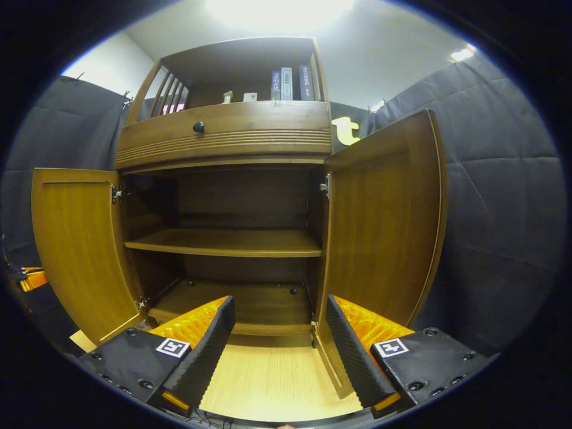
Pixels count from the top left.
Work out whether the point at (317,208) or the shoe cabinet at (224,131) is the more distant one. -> The point at (317,208).
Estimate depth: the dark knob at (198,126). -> 32.5 cm.
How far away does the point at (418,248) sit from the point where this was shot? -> 12.7 cm.
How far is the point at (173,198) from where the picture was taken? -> 66.9 cm.
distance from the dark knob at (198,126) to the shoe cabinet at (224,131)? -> 5.9 cm.
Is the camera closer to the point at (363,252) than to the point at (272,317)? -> Yes.
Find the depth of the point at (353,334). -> 8.2 cm.
